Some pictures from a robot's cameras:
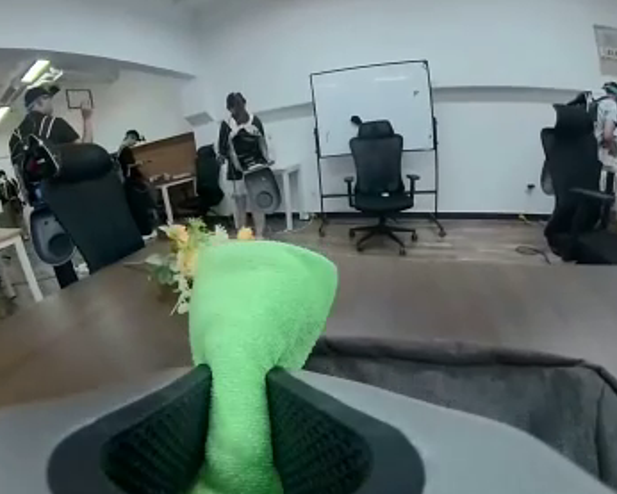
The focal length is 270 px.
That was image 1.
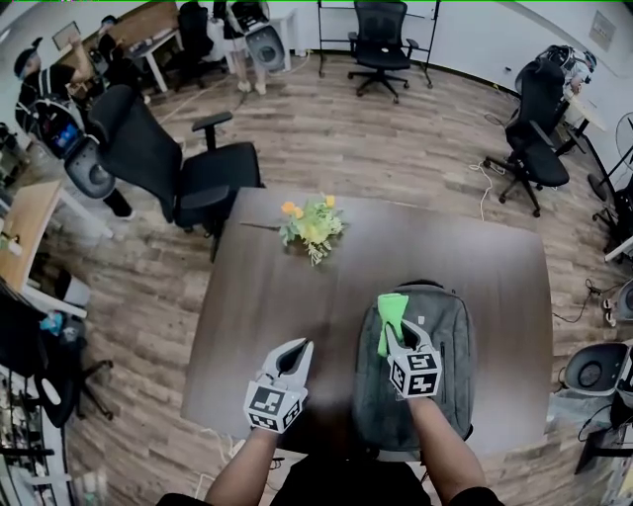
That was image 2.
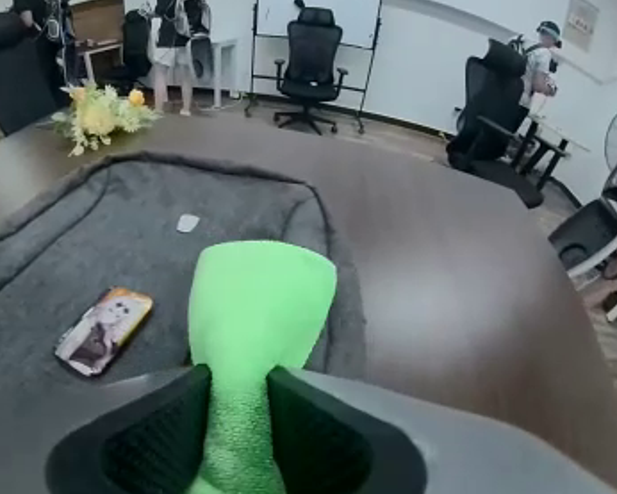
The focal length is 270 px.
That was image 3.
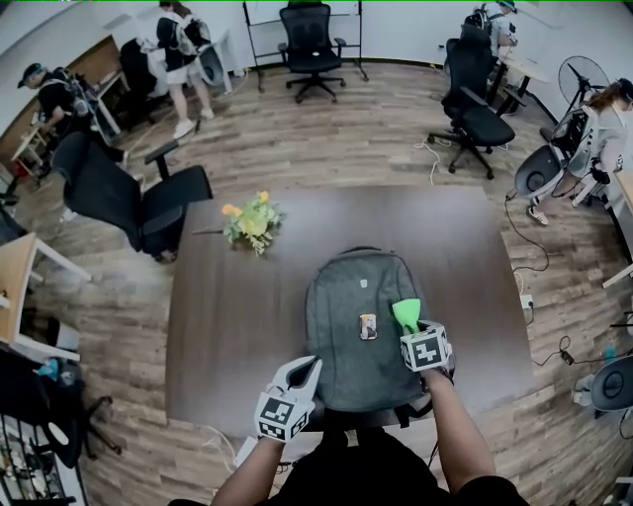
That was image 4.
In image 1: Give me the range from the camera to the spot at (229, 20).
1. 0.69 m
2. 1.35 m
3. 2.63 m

3. 2.63 m

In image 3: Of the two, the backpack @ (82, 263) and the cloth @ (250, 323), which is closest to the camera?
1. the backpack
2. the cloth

2. the cloth

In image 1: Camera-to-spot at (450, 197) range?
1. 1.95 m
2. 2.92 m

2. 2.92 m

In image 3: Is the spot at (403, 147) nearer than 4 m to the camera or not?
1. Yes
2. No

1. Yes

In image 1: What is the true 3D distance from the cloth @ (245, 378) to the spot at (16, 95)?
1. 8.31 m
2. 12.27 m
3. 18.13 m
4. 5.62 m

4. 5.62 m

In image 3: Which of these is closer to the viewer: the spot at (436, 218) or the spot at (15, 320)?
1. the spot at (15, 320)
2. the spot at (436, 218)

1. the spot at (15, 320)

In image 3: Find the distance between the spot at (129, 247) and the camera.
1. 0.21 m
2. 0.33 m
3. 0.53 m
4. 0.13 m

1. 0.21 m

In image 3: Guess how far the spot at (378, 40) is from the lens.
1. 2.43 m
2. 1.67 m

1. 2.43 m

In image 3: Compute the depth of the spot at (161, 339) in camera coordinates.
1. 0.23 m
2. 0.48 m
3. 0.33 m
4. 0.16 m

4. 0.16 m

